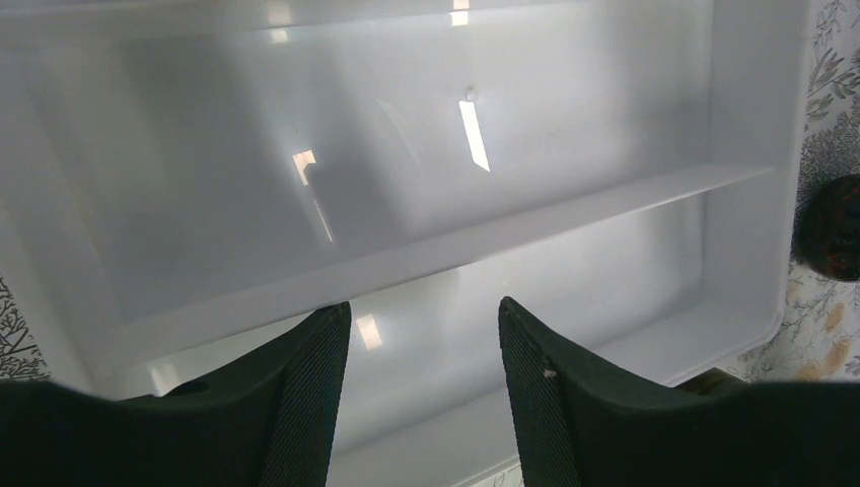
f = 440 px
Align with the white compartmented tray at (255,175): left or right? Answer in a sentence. To bring the tool in line with the white compartmented tray at (255,175), nudge it left.
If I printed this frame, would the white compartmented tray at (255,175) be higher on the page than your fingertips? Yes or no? Yes.
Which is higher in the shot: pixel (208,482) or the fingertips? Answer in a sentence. In the shot, the fingertips appear higher than pixel (208,482).
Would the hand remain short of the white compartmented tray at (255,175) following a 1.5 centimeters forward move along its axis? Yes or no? yes
